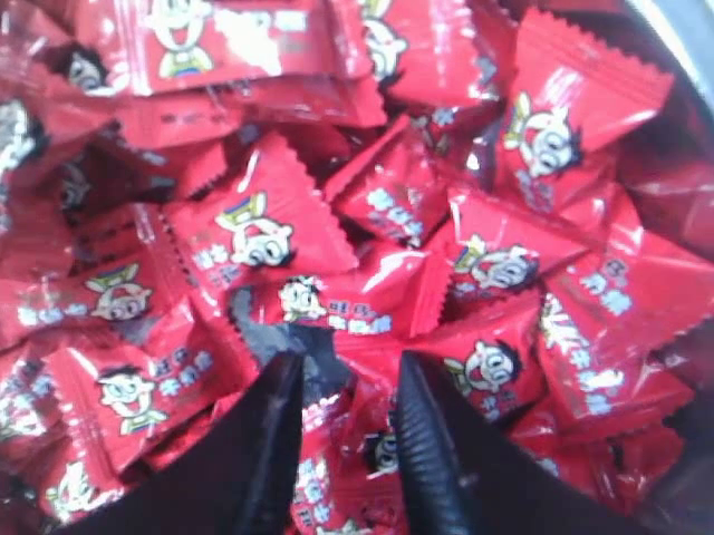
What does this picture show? A dark two-fingered gripper is held over a pile of small red wrapped candies printed with a cartoon character.
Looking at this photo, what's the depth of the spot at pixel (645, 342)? about 11 centimetres
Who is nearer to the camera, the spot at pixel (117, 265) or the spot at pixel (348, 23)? the spot at pixel (348, 23)
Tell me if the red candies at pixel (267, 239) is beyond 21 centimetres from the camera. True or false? false
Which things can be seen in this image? Many red wrapped candies and two dark gripper fingers.
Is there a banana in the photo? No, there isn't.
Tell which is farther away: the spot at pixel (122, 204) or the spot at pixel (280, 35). the spot at pixel (122, 204)
